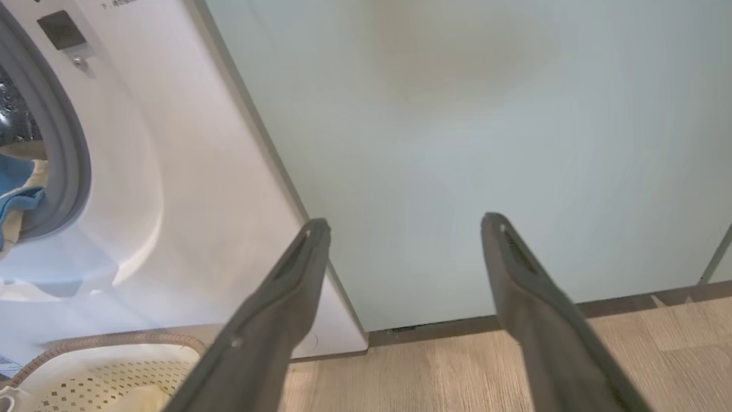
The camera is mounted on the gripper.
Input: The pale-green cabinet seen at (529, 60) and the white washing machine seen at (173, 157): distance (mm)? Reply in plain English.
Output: Measured point to point, the pale-green cabinet seen at (529, 60) and the white washing machine seen at (173, 157) are 279 mm apart.
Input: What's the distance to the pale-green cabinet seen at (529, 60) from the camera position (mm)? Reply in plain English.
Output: In camera coordinates, the pale-green cabinet seen at (529, 60) has a depth of 234 mm.
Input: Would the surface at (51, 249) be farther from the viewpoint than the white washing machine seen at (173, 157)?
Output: Yes.
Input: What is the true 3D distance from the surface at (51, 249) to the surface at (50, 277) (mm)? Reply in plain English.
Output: The distance of the surface at (51, 249) from the surface at (50, 277) is about 55 mm.
